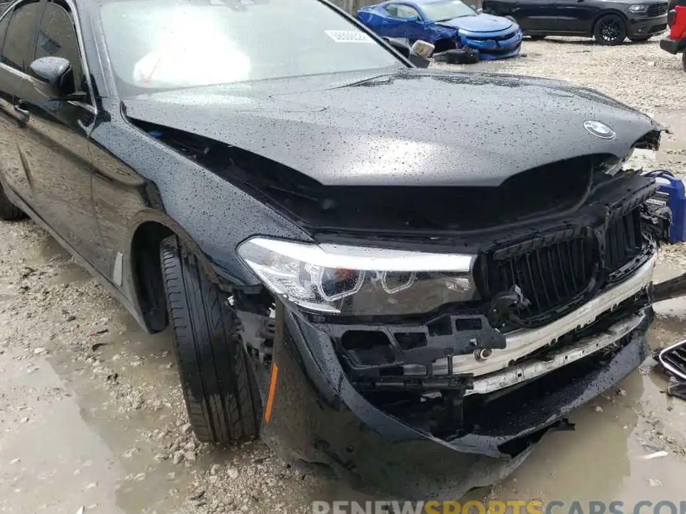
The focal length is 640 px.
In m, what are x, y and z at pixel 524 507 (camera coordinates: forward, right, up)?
(2.08, 0.58, -0.81)

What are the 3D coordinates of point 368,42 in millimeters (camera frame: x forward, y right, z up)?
(3439, 138, 1167)

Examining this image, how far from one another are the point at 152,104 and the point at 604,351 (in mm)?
1897

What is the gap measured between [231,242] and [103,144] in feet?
3.25

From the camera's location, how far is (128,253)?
7.96ft

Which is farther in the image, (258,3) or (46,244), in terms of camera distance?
(46,244)

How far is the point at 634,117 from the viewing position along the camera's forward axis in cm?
227

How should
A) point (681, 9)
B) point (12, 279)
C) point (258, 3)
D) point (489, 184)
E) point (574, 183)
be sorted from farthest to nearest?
point (681, 9), point (12, 279), point (258, 3), point (574, 183), point (489, 184)

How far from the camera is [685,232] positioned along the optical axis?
2.75m

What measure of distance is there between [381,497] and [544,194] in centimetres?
102

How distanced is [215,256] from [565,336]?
110 cm

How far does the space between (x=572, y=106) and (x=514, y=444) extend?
1.15 m

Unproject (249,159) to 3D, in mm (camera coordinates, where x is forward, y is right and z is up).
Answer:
(1988, -293, 309)

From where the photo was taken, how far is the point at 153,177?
7.07 feet

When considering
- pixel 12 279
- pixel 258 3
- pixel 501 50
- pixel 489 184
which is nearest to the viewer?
pixel 489 184

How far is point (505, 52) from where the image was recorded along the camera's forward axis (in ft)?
41.3

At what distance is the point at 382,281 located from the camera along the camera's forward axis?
167 cm

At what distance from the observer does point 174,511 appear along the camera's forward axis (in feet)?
6.92

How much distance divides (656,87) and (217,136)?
8577 mm

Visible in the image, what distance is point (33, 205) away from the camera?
363 cm

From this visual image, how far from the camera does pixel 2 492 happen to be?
220 cm

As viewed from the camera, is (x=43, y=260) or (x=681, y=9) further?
(x=681, y=9)
